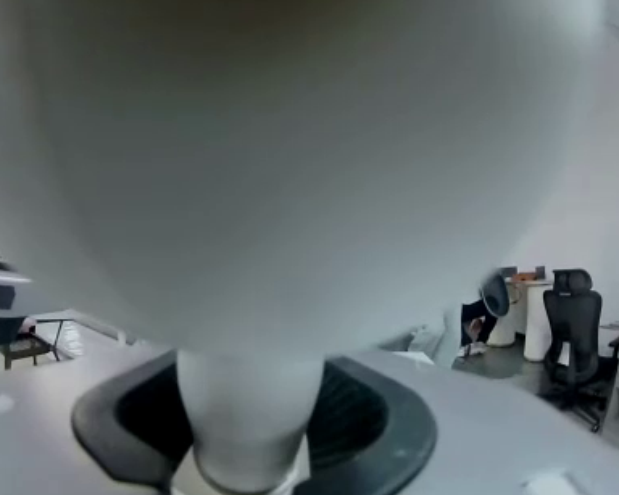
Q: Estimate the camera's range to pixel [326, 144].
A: 6.9cm
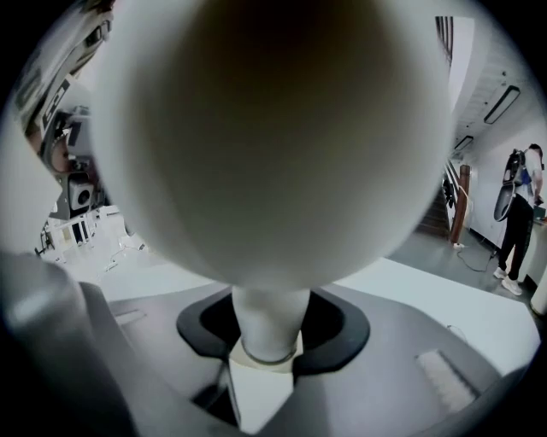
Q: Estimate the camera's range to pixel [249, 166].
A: 4.9cm
